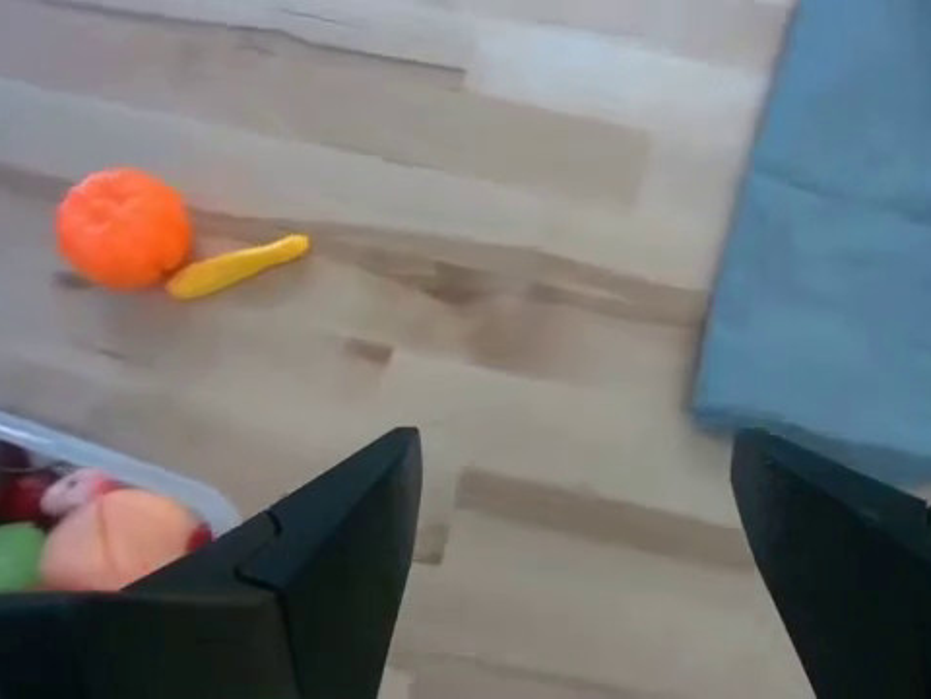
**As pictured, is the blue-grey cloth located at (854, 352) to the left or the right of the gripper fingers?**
right

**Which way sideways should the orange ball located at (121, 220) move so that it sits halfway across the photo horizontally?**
right

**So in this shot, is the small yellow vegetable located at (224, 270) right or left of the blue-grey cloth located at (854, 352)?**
left

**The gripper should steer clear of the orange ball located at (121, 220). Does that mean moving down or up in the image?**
down

